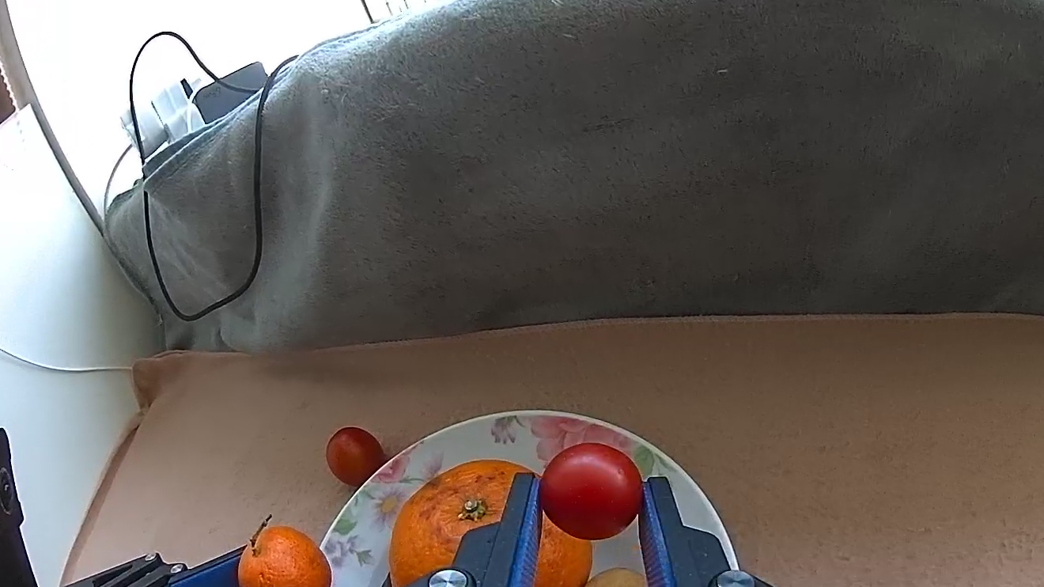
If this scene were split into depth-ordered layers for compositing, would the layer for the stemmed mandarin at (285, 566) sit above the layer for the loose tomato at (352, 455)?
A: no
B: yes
B: yes
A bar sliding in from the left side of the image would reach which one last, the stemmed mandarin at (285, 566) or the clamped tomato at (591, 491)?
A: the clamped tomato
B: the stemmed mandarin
A: the clamped tomato
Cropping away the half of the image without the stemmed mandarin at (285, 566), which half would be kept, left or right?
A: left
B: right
A: left
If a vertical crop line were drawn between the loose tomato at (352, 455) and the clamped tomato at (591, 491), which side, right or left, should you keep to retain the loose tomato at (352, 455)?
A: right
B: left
B: left
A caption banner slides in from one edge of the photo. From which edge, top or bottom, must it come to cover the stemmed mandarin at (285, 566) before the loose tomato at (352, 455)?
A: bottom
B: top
A: bottom
